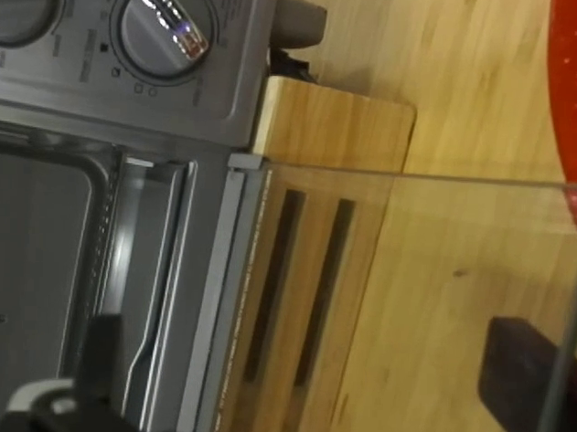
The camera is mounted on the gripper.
**Question:** Would you say the oven at [450, 291] or the surface at [8, 184] is farther from the camera?
**Answer:** the surface at [8, 184]

**Question:** I'd like the distance from the camera to the surface at [543, 82].
**Answer:** 22.9 cm

**Question:** how far away is the oven at [450, 291] from the surface at [8, 184]
**Answer:** 35.0 cm

**Question:** Can you estimate how far the surface at [185, 409] is from the surface at [313, 114]?
**Answer:** 14.6 cm

**Question:** How much is the distance from the surface at [184, 317] to the surface at [543, 82]?
**Answer:** 17.0 cm

